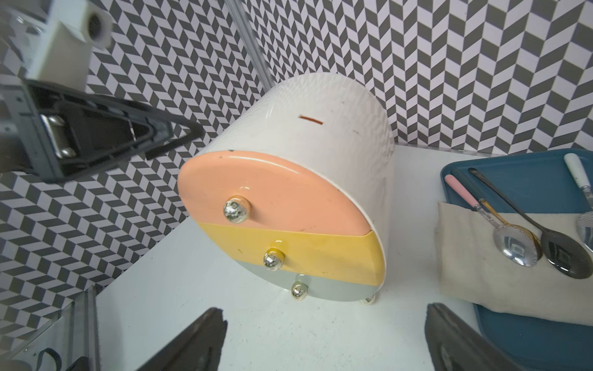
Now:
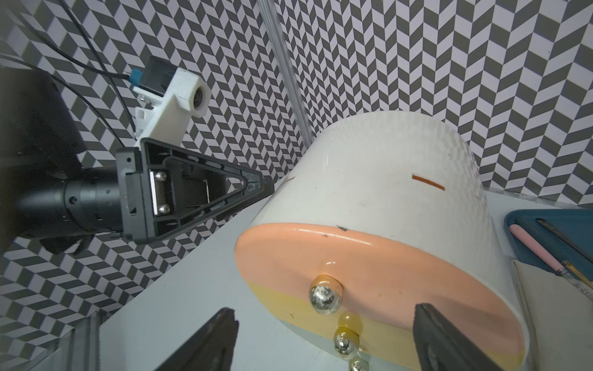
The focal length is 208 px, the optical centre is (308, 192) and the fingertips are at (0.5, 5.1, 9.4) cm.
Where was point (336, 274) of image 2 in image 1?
[246, 195]
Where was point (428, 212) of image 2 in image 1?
[299, 137]
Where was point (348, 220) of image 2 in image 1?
[235, 143]
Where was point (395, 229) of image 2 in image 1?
[266, 146]
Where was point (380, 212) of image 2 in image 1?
[262, 138]
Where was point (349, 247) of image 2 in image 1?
[237, 165]
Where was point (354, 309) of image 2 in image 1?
[268, 225]
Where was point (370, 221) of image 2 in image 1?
[252, 144]
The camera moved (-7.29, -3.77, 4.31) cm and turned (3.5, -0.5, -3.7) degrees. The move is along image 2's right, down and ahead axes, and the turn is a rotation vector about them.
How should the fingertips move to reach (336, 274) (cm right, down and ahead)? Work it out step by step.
Match in image 1: (246, 195)
Lens distortion: small
Without the rotation = (246, 195) rotated by (-3.5, 0.5, 3.7) degrees = (247, 204)
Disparity in x = 247 − 336 = -89 px
Pixels from centre = 247 − 308 = -61 px
Depth = (focal length × move right − pixels from centre × move ahead) / disparity = (208 × (-7.29) − (-61) × 4.31) / (-89) = (-1516.32 − (-262.91)) / (-89) = -1253.41 / (-89) = 14.1 cm
Right of the camera ≈ 1.9 cm
Down from the camera ≈ 5.2 cm
From the fingertips = (right, down, depth) − fingertips = (1.9, 5.2, 14.1) − (0.5, 5.1, 9.4) = (1.4, 0.1, 4.7) cm
If I closed now, would that point be between the fingertips? no
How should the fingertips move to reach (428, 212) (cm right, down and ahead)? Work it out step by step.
Match in image 1: (299, 137)
Lens distortion: small
Without the rotation = (299, 137) rotated by (-3.5, 0.5, 3.7) degrees = (304, 150)
Disparity in x = 304 − 428 = -124 px
Pixels from centre = 304 − 308 = -4 px
Depth = (focal length × move right − pixels from centre × move ahead) / disparity = (208 × (-7.29) − (-4) × 4.31) / (-124) = (-1516.32 − (-17.24)) / (-124) = -1499.08 / (-124) = 12.1 cm
Right of the camera = (x − centre x) × depth / focal length = (428 − 308) × 12.1 / 208 = 7.0 cm
Down from the camera = (y − centre y) × depth / focal length = (212 − 192) × 12.1 / 208 = 1.2 cm
From the fingertips = (right, down, depth) − fingertips = (7.0, 1.2, 12.1) − (0.5, 5.1, 9.4) = (6.5, -3.9, 2.7) cm
If I closed now, would that point be between the fingertips? no
